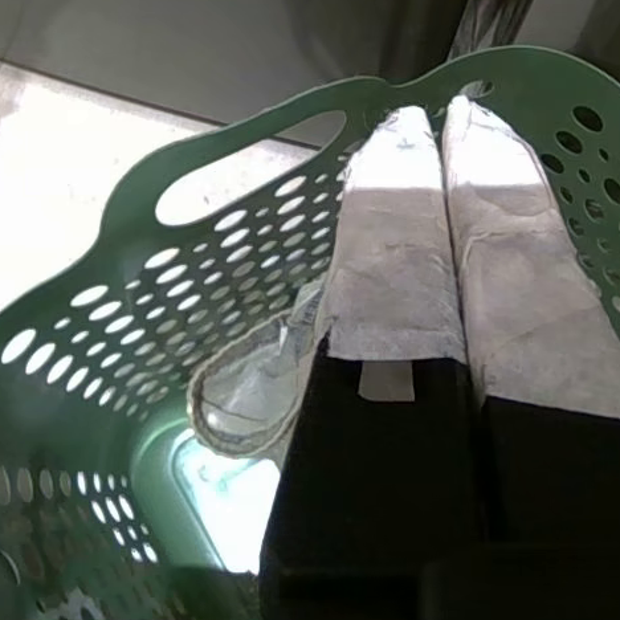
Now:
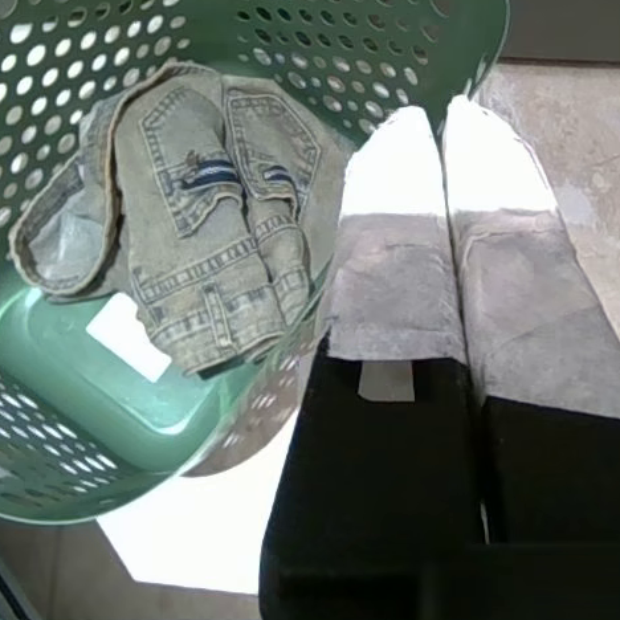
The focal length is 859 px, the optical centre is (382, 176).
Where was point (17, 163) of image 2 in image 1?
[230, 318]
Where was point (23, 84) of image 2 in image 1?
[269, 260]
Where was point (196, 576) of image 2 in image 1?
out of view
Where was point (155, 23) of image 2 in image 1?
hidden
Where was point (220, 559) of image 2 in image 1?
out of view
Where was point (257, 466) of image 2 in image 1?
out of view
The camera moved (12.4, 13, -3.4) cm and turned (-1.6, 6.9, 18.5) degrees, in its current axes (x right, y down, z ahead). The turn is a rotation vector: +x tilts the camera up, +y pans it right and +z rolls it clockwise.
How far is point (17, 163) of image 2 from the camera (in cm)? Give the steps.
In image 1: (230, 318)
Lens distortion: small
Without the rotation = (230, 318) rotated by (1.6, -6.9, -18.5) degrees = (174, 356)
Shift in y = 356 - 163 = 193 px
Pixels from centre = 356 - 176 = 180 px
Depth = (focal length * move down - pixels from centre * move ahead) / shift = (859 * 13 - 180 * (-3.4)) / 193 = (11167 - (-612)) / 193 = 11779 / 193 = 61.0 cm
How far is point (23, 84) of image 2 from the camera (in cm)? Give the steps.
In image 1: (269, 260)
Lens distortion: small
Without the rotation = (269, 260) rotated by (1.6, -6.9, -18.5) degrees = (193, 287)
Shift in y = 287 - 84 = 203 px
Pixels from centre = 287 - 176 = 111 px
Depth = (focal length * move down - pixels from centre * move ahead) / shift = (859 * 13 - 111 * (-3.4)) / 203 = (11167 - (-377.4)) / 203 = 11544.4 / 203 = 56.9 cm
